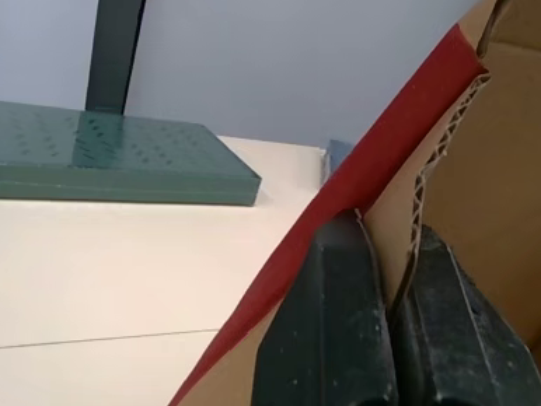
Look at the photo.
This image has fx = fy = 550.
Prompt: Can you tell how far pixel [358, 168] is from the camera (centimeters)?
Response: 9.1 cm

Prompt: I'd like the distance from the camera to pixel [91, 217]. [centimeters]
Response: 45.4 cm

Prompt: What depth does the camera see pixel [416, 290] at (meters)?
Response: 0.068 m

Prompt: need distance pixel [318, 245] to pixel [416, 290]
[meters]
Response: 0.015 m

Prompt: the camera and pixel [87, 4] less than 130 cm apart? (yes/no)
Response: yes

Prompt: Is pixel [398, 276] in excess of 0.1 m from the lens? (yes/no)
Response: no

